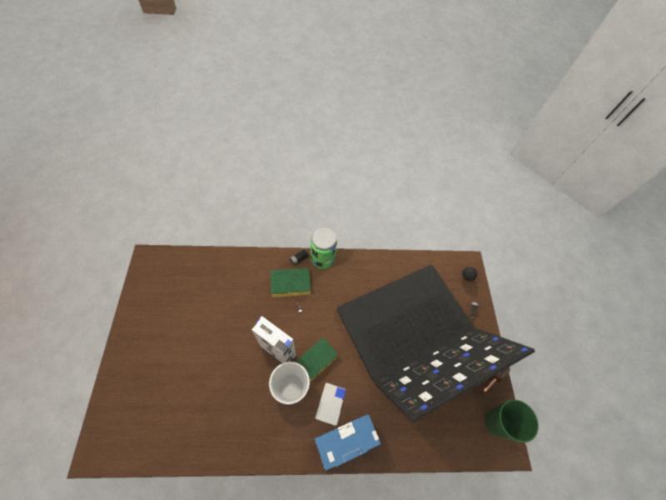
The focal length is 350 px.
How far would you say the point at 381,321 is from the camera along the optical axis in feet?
3.15

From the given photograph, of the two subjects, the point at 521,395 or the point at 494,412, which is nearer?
the point at 494,412

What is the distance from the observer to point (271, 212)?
6.317ft

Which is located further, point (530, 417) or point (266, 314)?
point (266, 314)

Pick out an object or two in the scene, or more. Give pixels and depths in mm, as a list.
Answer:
- cup [289,382]: 879 mm
- sponge [317,358]: 881 mm
- card [330,404]: 864 mm
- box [347,442]: 762 mm

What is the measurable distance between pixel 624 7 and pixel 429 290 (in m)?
1.51

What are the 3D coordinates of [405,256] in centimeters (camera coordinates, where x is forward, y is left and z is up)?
(107.3, -22.1, -1.9)

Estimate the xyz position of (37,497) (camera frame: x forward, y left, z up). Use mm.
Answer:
(1284, 1084, -907)

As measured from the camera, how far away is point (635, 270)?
188.5 cm

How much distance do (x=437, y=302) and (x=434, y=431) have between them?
33.1cm

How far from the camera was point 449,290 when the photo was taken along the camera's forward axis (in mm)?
1015

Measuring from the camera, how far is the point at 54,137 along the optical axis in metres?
2.09

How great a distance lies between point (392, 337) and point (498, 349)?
257 millimetres

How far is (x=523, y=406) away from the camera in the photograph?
0.80 meters

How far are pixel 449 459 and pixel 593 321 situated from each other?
1.37m

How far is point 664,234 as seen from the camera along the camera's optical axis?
200.9 centimetres

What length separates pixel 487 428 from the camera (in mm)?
858
